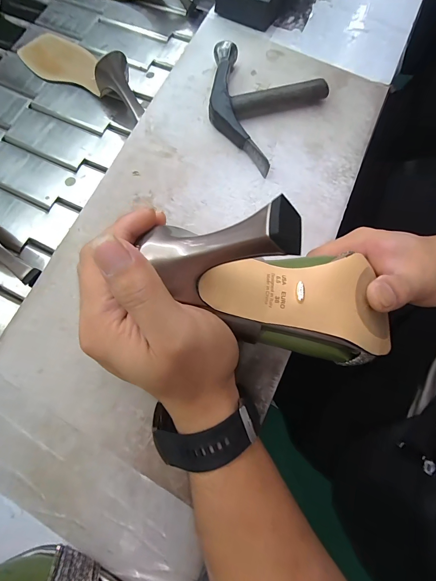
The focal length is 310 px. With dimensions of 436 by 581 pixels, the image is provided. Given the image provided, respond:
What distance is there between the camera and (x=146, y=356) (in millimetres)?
154

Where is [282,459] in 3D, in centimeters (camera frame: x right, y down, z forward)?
(8.4, 22.3, 43.3)

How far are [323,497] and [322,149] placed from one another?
1.371ft

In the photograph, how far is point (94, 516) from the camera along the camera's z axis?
0.244 meters

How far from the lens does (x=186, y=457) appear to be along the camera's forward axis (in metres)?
0.193

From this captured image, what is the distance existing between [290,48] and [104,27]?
30.9 cm

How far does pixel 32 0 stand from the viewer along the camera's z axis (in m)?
0.473

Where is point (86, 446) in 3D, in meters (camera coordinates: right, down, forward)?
(-0.109, 0.127, 0.256)

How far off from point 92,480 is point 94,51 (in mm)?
560

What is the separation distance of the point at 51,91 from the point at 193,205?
31.8cm

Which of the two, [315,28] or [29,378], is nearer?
[29,378]

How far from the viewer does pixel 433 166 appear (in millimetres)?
739

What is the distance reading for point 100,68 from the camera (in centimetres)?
35.8

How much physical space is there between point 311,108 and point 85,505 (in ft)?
1.458

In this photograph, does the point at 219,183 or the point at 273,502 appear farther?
the point at 219,183

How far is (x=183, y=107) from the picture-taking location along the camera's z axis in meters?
0.344

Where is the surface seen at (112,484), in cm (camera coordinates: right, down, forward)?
(-8.5, 15.3, 25.1)

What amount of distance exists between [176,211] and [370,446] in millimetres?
319

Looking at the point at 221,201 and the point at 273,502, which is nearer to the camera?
the point at 273,502

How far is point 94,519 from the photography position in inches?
9.60

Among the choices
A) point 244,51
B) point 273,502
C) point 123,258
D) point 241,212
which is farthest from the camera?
point 244,51

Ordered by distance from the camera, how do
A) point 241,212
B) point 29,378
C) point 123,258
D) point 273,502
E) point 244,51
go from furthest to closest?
point 244,51, point 241,212, point 29,378, point 273,502, point 123,258

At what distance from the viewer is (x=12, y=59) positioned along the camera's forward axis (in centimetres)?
43.1
